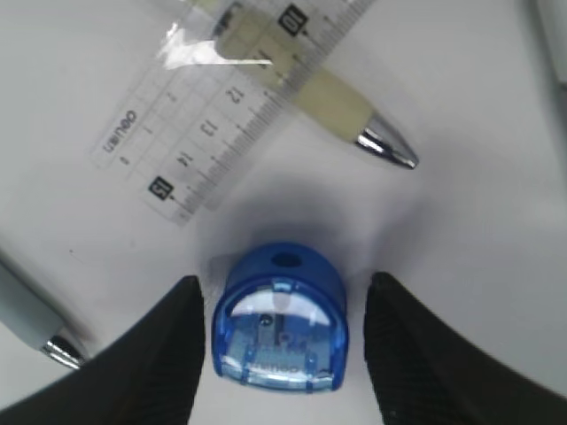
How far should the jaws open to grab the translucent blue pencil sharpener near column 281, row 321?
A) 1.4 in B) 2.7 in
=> A) 1.4 in
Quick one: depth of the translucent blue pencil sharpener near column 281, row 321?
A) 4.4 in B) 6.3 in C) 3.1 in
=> A) 4.4 in
